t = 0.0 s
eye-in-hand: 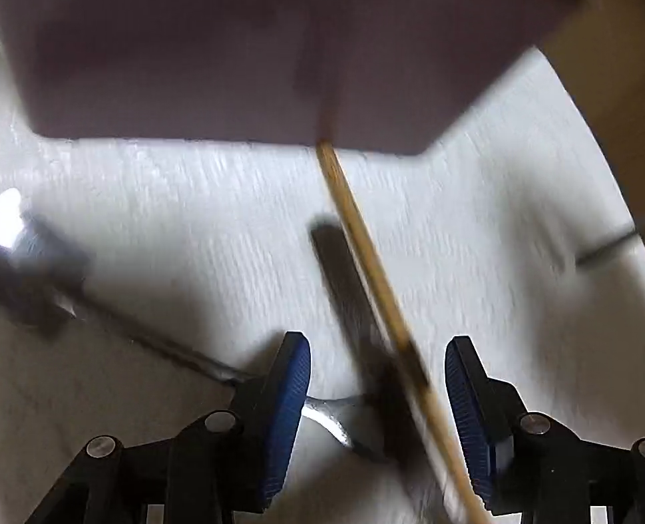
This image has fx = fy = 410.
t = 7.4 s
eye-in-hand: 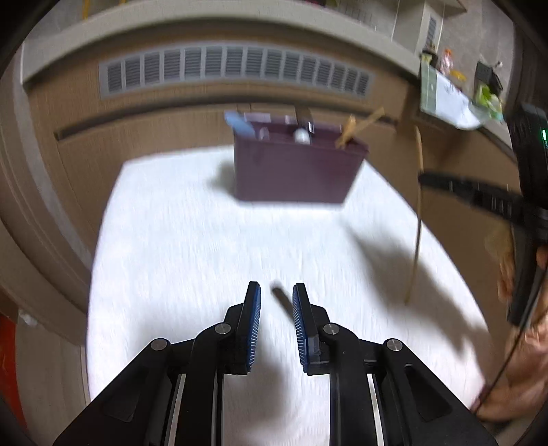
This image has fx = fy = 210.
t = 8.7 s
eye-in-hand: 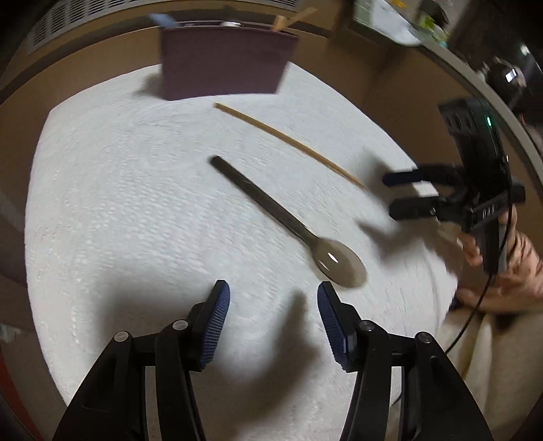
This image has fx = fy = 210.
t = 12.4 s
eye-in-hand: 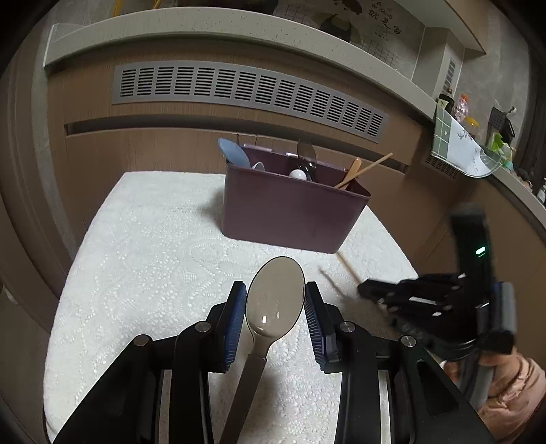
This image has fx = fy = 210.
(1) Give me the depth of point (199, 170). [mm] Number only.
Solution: 394
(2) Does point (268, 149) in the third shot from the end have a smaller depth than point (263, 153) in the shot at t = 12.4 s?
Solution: Yes
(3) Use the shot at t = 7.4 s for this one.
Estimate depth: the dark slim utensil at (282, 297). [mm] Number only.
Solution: 205
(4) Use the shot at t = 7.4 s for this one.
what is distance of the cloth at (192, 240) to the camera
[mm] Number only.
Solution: 235
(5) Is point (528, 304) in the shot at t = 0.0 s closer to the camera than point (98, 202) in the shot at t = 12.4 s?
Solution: Yes
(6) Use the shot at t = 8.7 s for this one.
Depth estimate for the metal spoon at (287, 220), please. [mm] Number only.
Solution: 162
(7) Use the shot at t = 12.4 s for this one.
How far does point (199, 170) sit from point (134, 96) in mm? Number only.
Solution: 209
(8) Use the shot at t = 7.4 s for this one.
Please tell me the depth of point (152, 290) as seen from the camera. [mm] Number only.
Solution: 183
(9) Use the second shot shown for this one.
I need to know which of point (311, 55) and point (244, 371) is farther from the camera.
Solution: point (311, 55)
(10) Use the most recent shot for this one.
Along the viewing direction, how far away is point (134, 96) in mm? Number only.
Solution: 257
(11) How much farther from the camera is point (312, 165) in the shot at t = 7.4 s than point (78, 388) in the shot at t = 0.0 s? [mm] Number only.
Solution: 157
